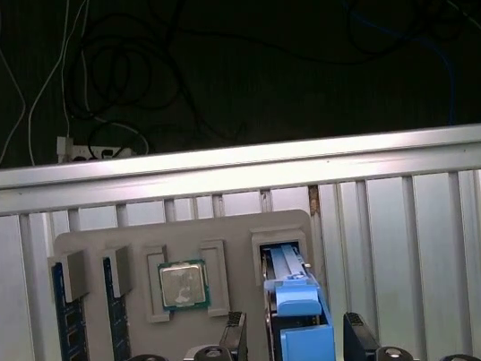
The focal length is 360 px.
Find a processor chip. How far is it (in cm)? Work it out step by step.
Position in the image: (182, 279)
Edges: (181, 262), (186, 308)
Apparent size = sqrt((186 - 181)^2 + (308 - 262)^2) = 46 px
Physical size ≈ 3.6 cm
Depth = focal length * physical size / apparent size = 360 * 3.6 / 46 = 28.2 cm
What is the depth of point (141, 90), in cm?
110.0
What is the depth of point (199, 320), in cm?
28.4
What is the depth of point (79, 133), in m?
1.105
